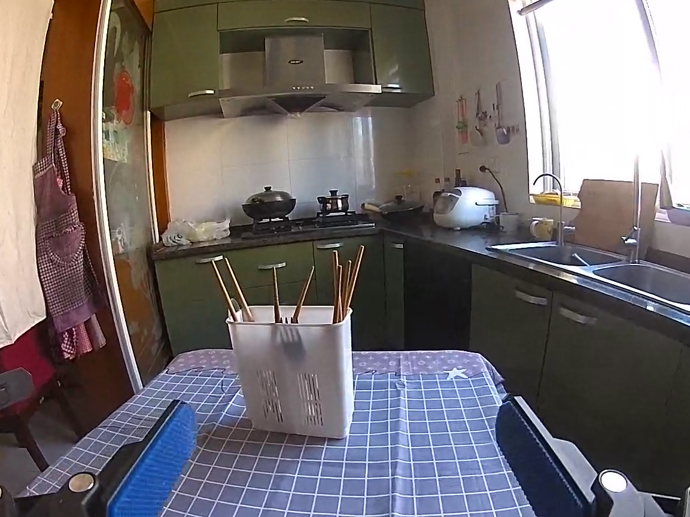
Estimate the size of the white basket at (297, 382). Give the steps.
Real span ≈ 13.9 cm
Edge pixels: (237, 372), (352, 372)
Apparent span = 352 - 237 = 115 px
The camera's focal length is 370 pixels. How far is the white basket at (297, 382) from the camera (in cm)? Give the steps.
Depth = focal length × real span / apparent span = 370 × 13.9 / 115 = 44.7 cm
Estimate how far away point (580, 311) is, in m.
0.733
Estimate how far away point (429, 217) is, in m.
2.162
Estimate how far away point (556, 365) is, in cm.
83.3
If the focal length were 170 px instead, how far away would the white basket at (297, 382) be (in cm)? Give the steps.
Depth = focal length × real span / apparent span = 170 × 13.9 / 115 = 20.5 cm
